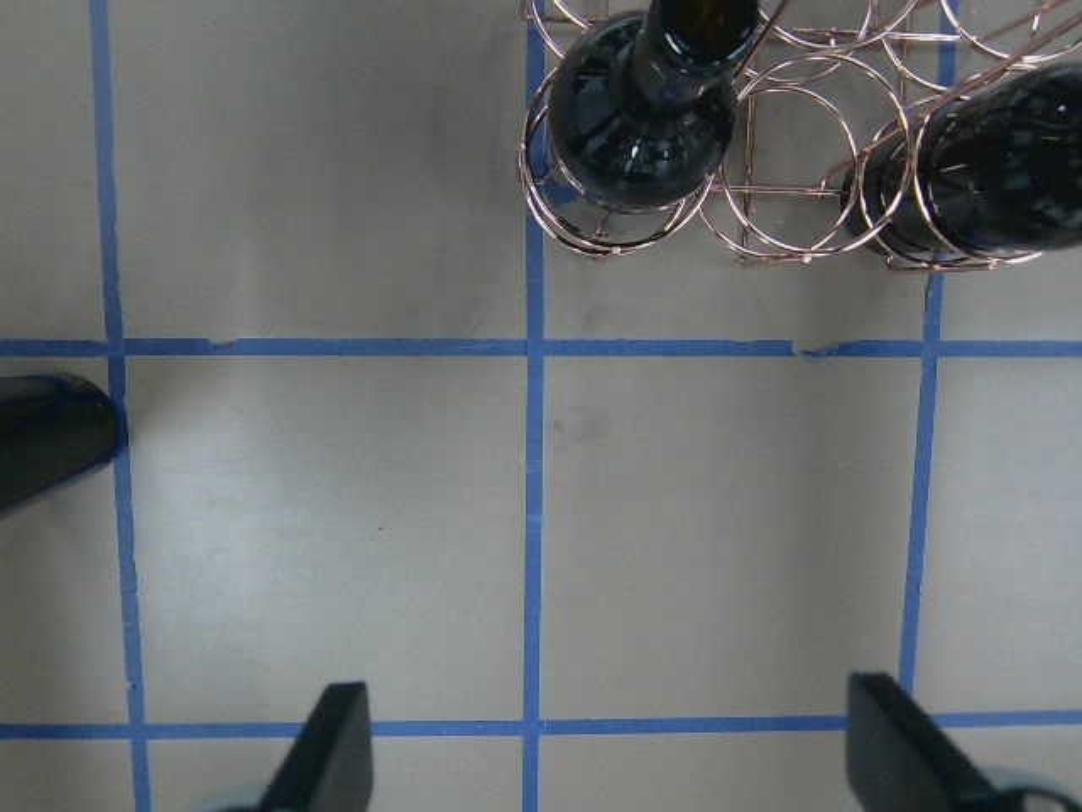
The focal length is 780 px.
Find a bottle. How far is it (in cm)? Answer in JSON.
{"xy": [639, 100], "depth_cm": 25.2}
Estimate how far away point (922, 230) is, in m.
0.37
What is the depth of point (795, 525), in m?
0.48
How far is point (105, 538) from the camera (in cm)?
46.9
